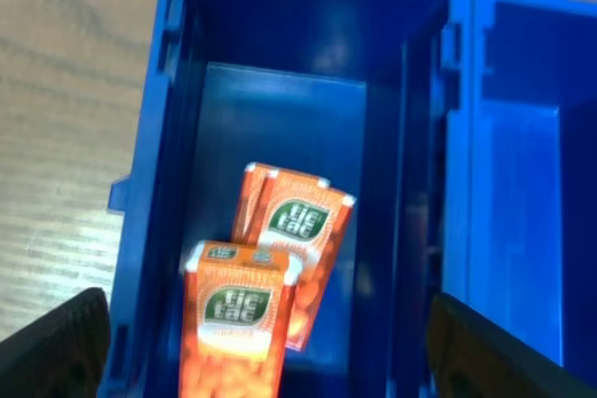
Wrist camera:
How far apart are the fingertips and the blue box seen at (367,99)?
14.7 cm

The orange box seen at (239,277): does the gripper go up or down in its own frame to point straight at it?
down

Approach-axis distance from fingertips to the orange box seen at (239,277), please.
4.1 cm

